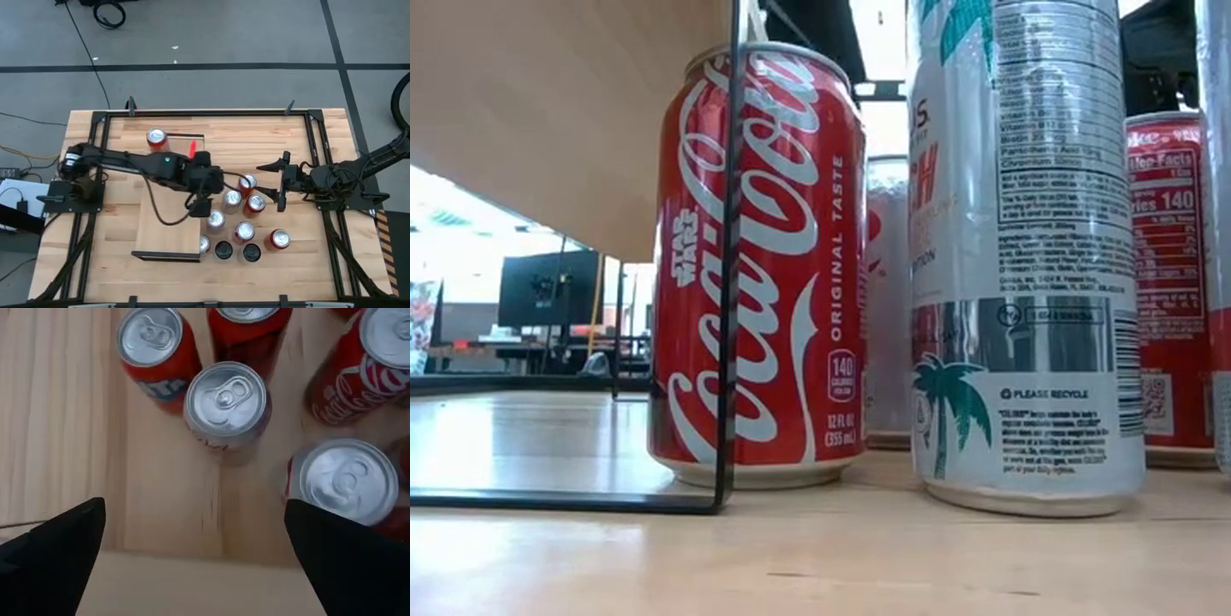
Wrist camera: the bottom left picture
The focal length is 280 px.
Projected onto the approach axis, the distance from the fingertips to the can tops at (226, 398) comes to 101 mm.
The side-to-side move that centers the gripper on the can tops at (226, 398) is 27 mm right.
